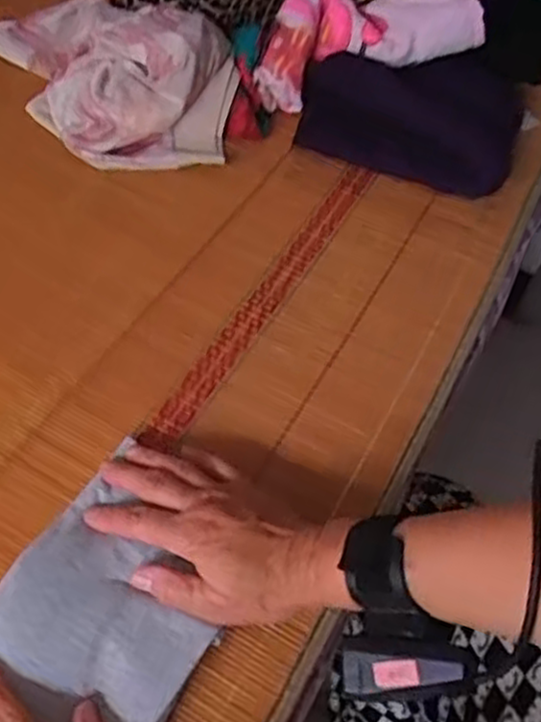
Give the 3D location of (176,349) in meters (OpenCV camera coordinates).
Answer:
(-0.079, -0.010, 0.628)

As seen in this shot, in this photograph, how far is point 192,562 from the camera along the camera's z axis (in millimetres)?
471

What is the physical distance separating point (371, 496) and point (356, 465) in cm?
2.5

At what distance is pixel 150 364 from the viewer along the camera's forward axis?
1.998ft

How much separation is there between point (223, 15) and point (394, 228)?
296 mm

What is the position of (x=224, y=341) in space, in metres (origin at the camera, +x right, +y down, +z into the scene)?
(-0.038, -0.017, 0.619)

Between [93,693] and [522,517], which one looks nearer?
[522,517]

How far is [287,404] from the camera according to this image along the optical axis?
599 mm

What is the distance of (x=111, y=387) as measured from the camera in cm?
58.5

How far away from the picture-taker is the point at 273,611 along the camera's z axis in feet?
1.501

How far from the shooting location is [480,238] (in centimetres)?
75.1

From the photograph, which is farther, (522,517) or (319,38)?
(319,38)

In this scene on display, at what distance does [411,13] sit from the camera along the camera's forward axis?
762 mm

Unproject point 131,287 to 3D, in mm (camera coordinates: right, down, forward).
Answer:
(-120, -64, 640)

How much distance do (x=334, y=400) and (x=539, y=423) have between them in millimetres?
1112

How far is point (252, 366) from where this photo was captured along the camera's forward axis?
61.4 centimetres

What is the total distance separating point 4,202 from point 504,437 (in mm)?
1218

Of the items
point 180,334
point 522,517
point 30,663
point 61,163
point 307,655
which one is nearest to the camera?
point 522,517

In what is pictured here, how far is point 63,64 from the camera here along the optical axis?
0.815 m

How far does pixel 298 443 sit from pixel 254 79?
408 millimetres

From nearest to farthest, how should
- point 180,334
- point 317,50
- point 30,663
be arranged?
1. point 30,663
2. point 180,334
3. point 317,50

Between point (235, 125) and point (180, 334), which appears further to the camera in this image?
point (235, 125)

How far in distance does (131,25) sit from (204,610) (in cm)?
57.6
